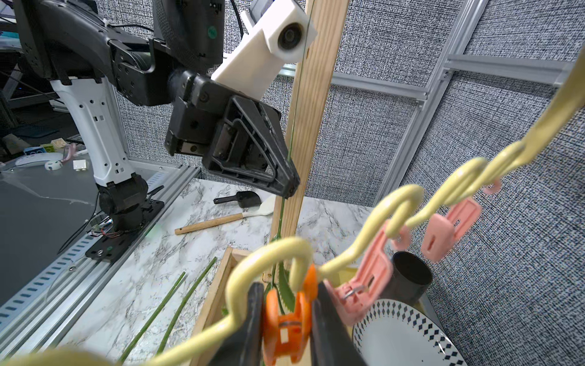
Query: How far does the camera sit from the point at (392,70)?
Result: 60.0cm
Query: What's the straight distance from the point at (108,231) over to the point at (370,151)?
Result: 80.9cm
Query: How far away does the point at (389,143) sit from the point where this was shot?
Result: 71.1cm
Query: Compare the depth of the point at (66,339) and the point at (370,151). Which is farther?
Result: the point at (370,151)
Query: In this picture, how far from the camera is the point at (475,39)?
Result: 50.8cm
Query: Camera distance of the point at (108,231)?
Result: 51.3cm
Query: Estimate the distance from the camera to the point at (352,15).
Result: 54.6cm
